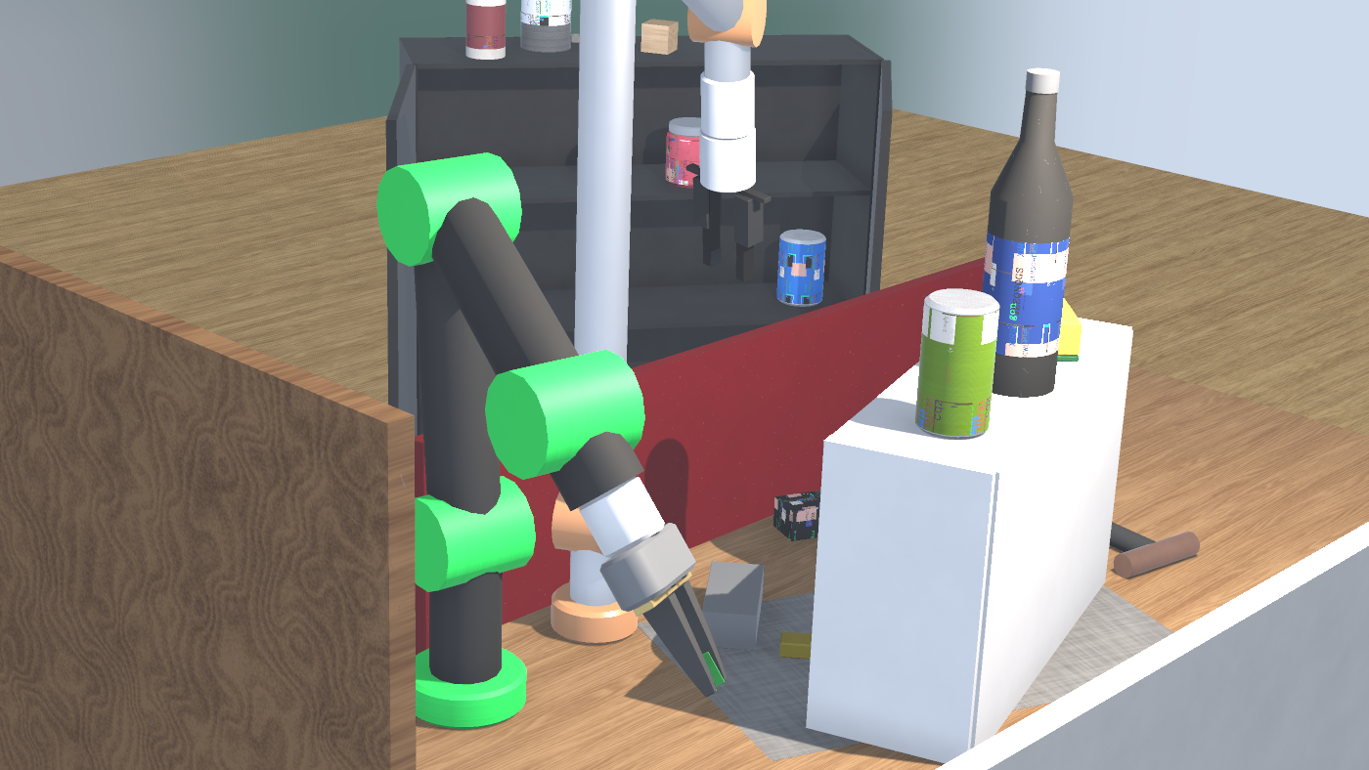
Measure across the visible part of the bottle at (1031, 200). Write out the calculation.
Real span ≈ 30.5 cm
Endpoints: (1012, 395), (1044, 69)
Span in the image = sqrt((1044 - 1012)^2 + (395 - 69)^2) = 328 px
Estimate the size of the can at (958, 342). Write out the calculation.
Real span ≈ 13.2 cm
Endpoints: (950, 438), (963, 289)
Span in the image = sqrt((963 - 950)^2 + (438 - 289)^2) = 150 px
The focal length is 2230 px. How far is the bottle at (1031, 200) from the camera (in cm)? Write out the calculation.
Depth = focal length * real span / span in the image = 2230 * 30.5 / 328 = 207.4 cm
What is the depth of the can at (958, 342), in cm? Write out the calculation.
Depth = focal length * real span / span in the image = 2230 * 13.2 / 150 = 196.2 cm
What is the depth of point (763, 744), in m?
2.03
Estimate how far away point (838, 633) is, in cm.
201.4
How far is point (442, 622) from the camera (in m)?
2.02
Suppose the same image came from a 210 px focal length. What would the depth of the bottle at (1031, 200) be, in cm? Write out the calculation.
Depth = focal length * real span / span in the image = 210 * 30.5 / 328 = 19.5 cm
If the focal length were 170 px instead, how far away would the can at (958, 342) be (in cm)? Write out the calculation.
Depth = focal length * real span / span in the image = 170 * 13.2 / 150 = 15.0 cm
